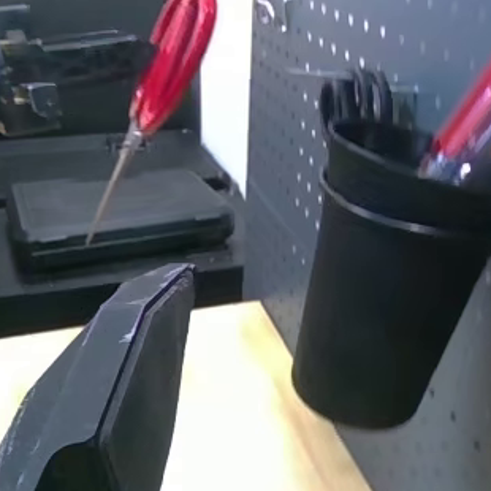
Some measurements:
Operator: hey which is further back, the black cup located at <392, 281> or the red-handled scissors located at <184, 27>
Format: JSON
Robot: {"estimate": "red-handled scissors"}
